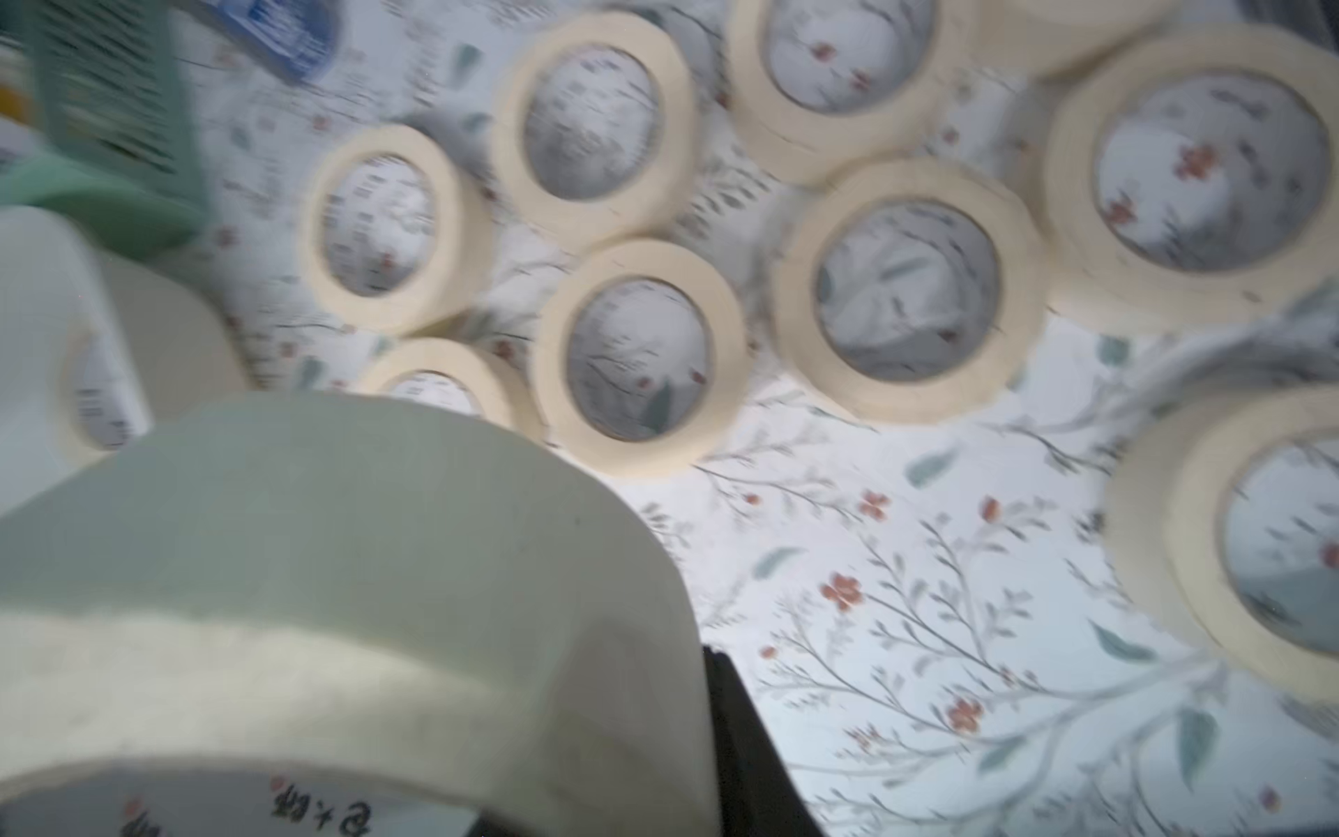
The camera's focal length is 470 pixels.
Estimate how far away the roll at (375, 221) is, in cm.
28.5
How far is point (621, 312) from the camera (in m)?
0.286
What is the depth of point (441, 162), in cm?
27.5
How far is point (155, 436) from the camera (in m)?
0.060
